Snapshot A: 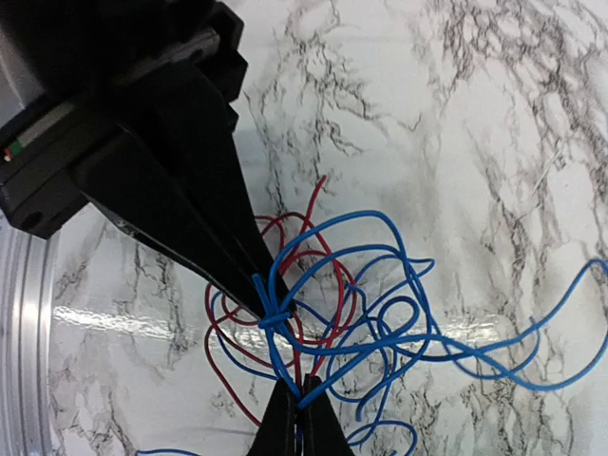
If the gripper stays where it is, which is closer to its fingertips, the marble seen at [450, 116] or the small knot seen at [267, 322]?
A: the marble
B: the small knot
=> B
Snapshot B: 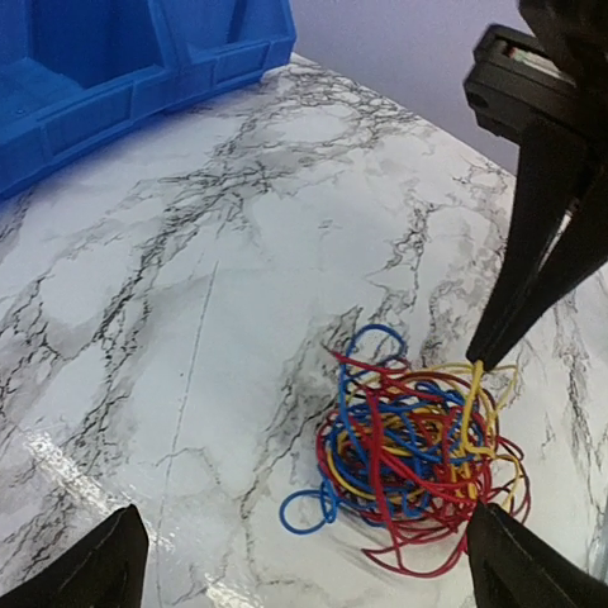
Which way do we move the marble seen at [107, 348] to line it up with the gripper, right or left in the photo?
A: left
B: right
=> B
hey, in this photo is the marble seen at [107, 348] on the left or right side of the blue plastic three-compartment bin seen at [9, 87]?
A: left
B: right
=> B
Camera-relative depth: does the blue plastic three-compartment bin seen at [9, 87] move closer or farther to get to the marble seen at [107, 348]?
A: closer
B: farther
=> A
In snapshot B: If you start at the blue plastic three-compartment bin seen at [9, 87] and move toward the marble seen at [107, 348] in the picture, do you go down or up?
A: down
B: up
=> A
